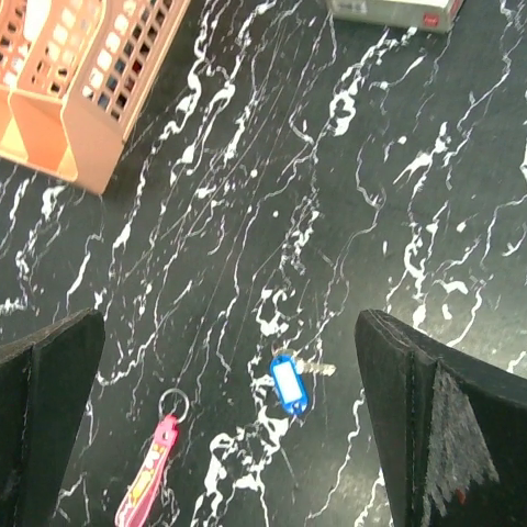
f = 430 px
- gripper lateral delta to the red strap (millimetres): left by 92
